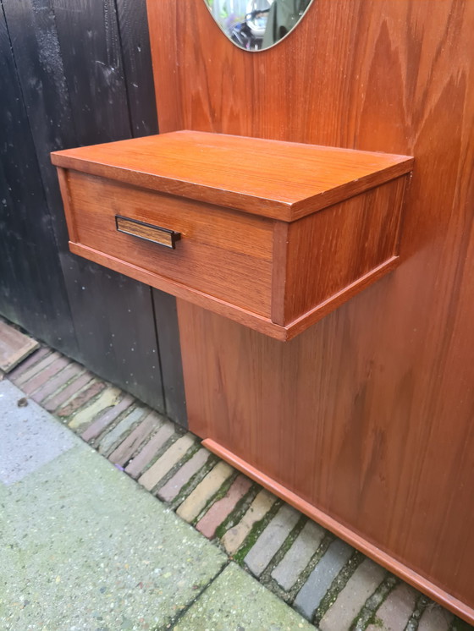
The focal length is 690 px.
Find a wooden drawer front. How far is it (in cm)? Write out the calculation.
Pixel: (197, 250)
Opposite edges: (68, 194), (270, 276)
Size in pixels = sqrt((270 - 68)^2 + (276 - 194)^2) = 218 px
Actual size ≈ 27.6 cm
Depth = focal length * actual size / size in pixels = 690 * 27.6 / 218 = 87.4 cm
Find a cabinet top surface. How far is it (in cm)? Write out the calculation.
Pixel: (239, 171)
Opposite edges: (52, 158), (407, 171)
Size in pixels = sqrt((407 - 52)^2 + (171 - 158)^2) = 355 px
Actual size ≈ 45.1 cm
Depth = focal length * actual size / size in pixels = 690 * 45.1 / 355 = 87.7 cm
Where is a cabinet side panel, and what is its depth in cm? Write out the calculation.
Pixel: (340, 247)
Opposite edges: (284, 299), (405, 179)
Size in pixels = sqrt((405 - 284)^2 + (299 - 179)^2) = 170 px
Actual size ≈ 20.8 cm
Depth = focal length * actual size / size in pixels = 690 * 20.8 / 170 = 84.4 cm
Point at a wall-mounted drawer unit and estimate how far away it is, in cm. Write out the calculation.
Pixel: (237, 220)
Opposite edges: (64, 200), (397, 240)
Size in pixels = sqrt((397 - 64)^2 + (240 - 200)^2) = 335 px
Actual size ≈ 42.2 cm
Depth = focal length * actual size / size in pixels = 690 * 42.2 / 335 = 86.9 cm
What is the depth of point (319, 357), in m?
1.161
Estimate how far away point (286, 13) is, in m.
0.940
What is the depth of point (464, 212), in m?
0.895
